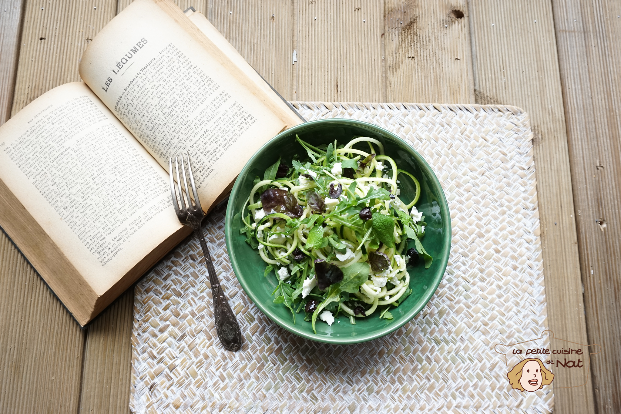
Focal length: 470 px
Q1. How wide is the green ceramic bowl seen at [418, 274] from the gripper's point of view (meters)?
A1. 0.206 m

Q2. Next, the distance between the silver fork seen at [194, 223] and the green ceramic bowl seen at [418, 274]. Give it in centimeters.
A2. 21.5 cm

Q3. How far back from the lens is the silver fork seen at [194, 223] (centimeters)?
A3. 44.2 cm

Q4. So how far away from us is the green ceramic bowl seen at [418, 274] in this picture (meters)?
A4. 0.435 m

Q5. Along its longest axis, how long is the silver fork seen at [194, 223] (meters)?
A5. 0.194 m

